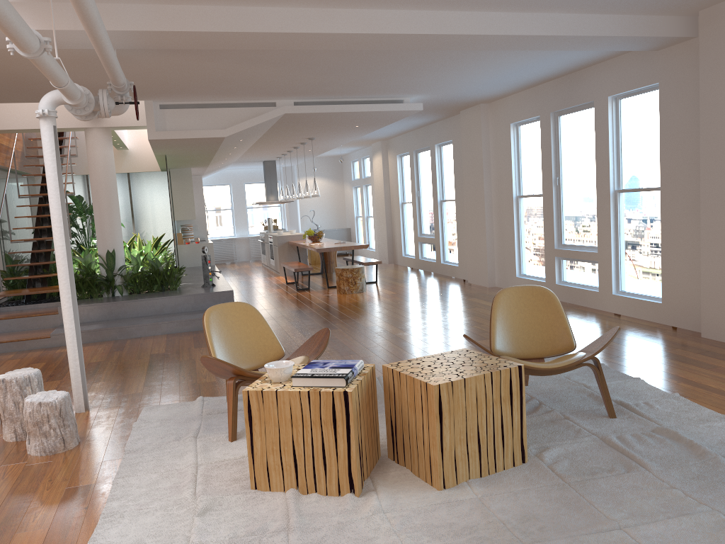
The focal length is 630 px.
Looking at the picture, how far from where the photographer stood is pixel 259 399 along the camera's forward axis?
3.02 meters

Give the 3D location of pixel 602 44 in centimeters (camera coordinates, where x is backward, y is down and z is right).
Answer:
(-554, -200, 212)

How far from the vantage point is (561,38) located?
521cm

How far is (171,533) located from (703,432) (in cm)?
281

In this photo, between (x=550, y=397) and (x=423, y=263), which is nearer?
(x=550, y=397)

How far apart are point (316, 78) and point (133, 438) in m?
4.15

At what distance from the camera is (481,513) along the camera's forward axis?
2.72m

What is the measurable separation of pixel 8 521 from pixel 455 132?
8.76m

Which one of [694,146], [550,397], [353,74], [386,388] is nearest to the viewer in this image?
[386,388]

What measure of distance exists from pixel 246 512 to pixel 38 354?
483cm

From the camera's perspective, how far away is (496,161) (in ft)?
29.9

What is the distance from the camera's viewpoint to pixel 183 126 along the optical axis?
7.45m

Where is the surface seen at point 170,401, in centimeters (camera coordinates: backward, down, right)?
(-469, 97, -143)

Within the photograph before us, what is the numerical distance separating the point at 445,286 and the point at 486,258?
824 mm

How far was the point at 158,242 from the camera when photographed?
1099cm

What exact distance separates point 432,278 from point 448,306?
3.01 meters

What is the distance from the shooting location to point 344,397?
292 centimetres

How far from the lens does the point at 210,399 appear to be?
4.66 meters

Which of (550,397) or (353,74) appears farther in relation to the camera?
(353,74)

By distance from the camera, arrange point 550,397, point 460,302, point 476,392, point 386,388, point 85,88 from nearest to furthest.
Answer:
point 476,392, point 386,388, point 550,397, point 85,88, point 460,302

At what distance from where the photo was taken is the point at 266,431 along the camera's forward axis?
3026 millimetres

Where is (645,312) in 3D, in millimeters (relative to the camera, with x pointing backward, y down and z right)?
(-6431, 417, 2897)

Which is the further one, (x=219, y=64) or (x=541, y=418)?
(x=219, y=64)
